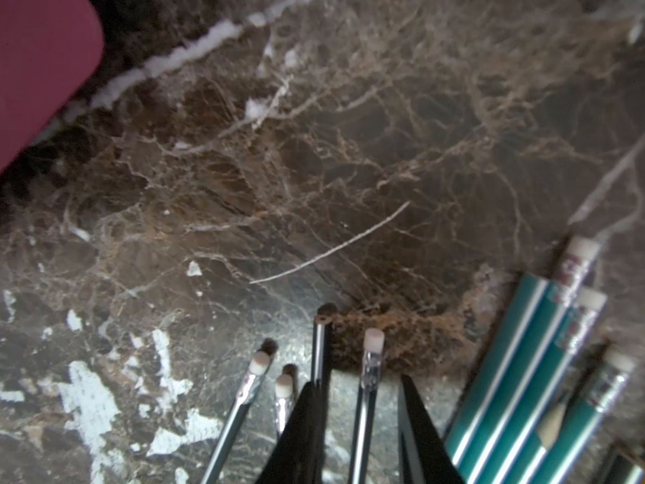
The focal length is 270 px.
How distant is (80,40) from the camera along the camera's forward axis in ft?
0.288

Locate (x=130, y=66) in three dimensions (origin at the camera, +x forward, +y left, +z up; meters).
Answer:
(0.105, 0.070, 0.060)

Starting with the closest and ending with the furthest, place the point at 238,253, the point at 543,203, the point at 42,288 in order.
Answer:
the point at 543,203 → the point at 238,253 → the point at 42,288

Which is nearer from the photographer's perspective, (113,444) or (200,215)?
(200,215)

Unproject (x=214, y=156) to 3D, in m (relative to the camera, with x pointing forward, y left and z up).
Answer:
(0.103, 0.039, 0.029)

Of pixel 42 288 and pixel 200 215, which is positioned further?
pixel 42 288

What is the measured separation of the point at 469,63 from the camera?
7.8 centimetres

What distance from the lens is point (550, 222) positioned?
8.0 cm

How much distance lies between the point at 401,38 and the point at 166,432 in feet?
0.599

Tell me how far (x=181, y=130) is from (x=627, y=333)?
0.166 m

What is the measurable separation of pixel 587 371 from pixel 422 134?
0.094 m

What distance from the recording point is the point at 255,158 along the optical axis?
0.327 ft

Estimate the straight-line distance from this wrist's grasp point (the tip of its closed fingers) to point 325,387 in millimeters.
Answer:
17

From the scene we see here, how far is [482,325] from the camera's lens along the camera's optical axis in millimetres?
91

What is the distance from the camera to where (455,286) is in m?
0.091

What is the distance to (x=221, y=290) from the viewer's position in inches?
4.46

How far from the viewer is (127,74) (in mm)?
105

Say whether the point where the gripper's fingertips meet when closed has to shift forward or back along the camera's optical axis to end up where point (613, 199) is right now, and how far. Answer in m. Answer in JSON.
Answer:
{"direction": "back", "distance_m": 0.019}

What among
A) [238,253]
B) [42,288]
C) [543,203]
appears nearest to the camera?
[543,203]

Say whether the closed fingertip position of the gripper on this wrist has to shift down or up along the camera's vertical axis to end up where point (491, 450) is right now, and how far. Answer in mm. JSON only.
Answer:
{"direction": "down", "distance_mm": 18}

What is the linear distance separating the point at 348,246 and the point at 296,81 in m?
0.055

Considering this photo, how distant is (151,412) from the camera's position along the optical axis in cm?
13.6

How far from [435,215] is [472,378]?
0.190 ft

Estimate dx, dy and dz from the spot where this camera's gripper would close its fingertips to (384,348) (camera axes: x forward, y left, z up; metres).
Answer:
(0.007, -0.012, 0.014)

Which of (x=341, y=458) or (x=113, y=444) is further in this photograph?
(x=113, y=444)

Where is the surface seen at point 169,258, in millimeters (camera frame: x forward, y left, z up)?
(116, 62, -6)

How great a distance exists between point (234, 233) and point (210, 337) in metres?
0.045
